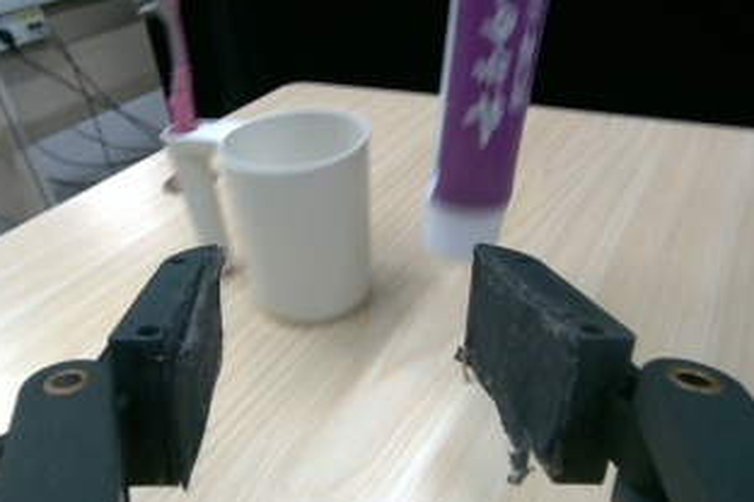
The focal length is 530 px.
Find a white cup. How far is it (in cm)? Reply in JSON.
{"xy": [298, 213], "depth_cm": 24.4}
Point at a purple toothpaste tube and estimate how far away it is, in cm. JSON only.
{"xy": [491, 90], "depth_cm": 15.7}
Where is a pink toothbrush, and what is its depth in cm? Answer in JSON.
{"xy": [182, 97], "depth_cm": 27.8}
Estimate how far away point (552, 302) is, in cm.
8.0
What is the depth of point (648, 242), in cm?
31.6
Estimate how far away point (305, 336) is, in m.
0.286
